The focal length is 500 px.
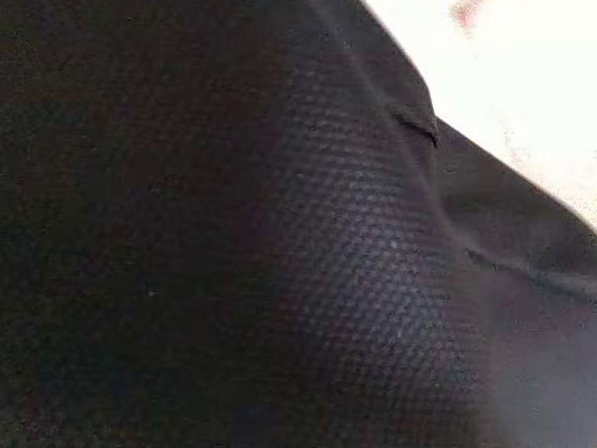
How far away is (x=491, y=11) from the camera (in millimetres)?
651

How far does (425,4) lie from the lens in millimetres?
629

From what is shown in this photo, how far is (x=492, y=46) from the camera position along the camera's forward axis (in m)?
0.647

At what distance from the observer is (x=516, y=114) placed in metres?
0.603

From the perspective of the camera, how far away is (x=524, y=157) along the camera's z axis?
1.930ft

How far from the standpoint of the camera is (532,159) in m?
0.577
